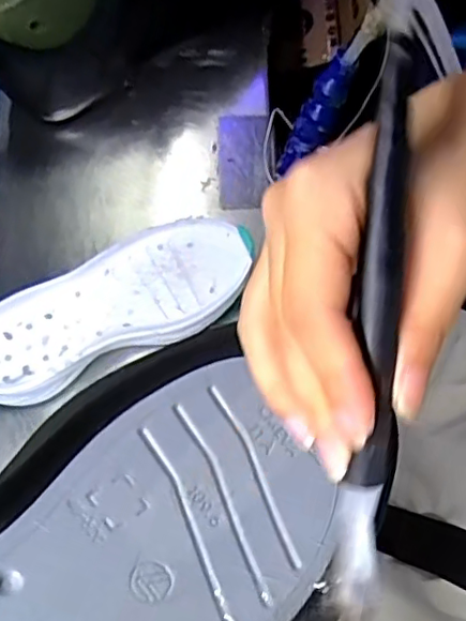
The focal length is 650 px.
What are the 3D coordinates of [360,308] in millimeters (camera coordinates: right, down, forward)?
(36, 0, 184)

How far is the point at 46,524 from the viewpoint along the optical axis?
0.208 meters

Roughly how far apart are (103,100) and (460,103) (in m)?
0.433

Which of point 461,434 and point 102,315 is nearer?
point 461,434

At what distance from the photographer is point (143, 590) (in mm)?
205

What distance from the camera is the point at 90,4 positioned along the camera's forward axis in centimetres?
51.2

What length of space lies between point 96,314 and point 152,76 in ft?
0.711

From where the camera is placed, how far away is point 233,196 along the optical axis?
0.561 m

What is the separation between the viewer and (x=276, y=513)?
23.5cm

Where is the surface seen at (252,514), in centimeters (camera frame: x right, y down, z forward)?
(0.7, 7.5, 23.3)

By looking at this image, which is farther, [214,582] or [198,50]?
[198,50]

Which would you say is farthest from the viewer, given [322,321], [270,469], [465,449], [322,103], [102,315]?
[102,315]

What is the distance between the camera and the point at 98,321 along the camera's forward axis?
1.714 feet

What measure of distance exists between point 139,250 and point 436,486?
0.294m

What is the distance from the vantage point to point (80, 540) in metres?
0.208

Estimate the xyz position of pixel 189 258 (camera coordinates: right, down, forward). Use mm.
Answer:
(-33, -39, 530)

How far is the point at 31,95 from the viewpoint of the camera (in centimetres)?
55.5

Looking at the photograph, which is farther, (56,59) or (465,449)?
(56,59)

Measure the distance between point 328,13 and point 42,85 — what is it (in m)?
0.333

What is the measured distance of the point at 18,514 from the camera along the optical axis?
7.98 inches

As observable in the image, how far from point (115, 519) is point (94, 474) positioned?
0.017 metres

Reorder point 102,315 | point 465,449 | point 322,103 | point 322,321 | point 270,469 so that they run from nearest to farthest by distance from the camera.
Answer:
point 322,321 < point 270,469 < point 465,449 < point 322,103 < point 102,315

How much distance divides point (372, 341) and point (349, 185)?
0.043 meters
